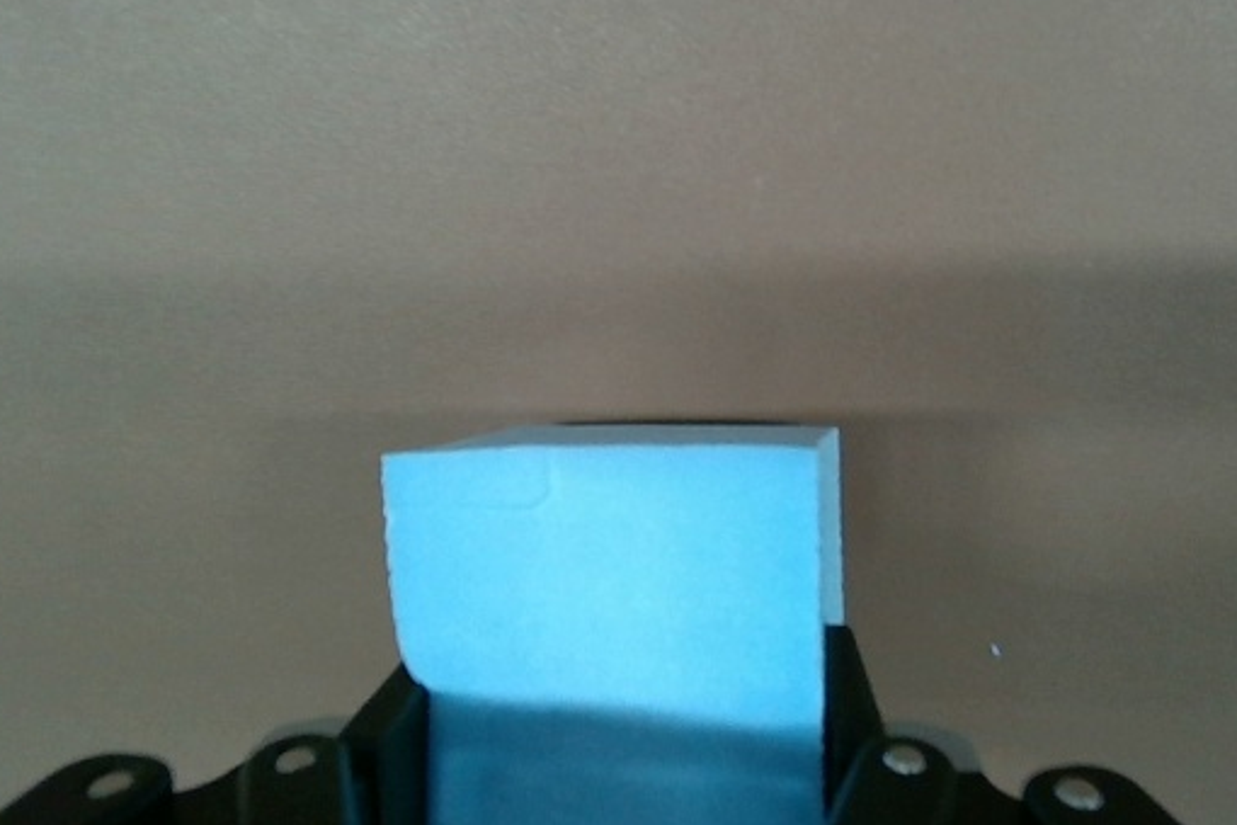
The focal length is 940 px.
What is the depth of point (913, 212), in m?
0.18
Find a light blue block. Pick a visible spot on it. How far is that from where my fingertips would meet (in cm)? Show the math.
Where the fingertips would meet: pixel (645, 670), depth ~ 16.4 cm
Light blue block: pixel (617, 593), depth ~ 12.7 cm
Ahead = object depth - fingertip depth = 12.7 - 16.4 = -3.7 cm
Right of the fingertips ~ -0.1 cm
Down from the fingertips ~ -2.4 cm
Straight-line distance = sqrt(ahead**2 + right**2 + down**2) = sqrt((-3.7)**2 + (-0.1)**2 + (-2.4)**2) = 4.4 cm
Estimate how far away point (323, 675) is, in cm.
21.0
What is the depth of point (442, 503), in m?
0.13
